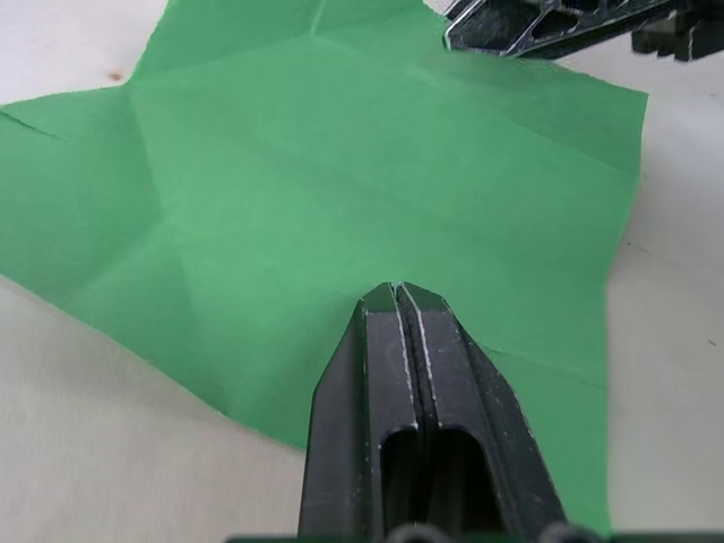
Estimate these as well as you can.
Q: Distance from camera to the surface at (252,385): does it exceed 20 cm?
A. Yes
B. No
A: B
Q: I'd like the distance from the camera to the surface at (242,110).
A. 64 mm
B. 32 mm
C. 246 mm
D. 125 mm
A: D
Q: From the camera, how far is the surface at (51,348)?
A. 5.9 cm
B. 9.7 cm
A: B
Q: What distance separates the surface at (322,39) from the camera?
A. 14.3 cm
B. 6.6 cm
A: A
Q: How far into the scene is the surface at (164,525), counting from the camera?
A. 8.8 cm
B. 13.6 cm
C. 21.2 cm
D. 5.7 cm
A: A
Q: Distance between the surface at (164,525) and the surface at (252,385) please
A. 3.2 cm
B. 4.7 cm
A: A
